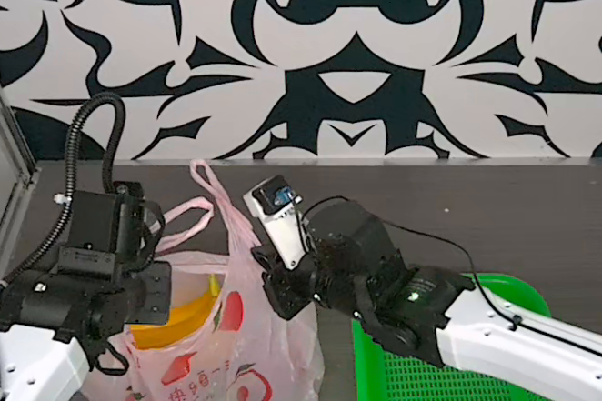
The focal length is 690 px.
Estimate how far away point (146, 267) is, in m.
0.719
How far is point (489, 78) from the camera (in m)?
1.175
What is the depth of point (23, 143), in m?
1.247
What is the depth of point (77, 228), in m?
0.594
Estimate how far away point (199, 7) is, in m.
1.057
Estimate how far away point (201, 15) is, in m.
1.060
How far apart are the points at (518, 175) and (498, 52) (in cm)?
23.9
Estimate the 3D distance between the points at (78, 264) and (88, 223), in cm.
3.6
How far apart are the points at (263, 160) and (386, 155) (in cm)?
22.9
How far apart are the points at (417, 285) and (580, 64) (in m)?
0.707
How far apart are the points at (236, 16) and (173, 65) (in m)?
0.143
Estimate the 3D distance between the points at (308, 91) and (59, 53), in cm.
40.8
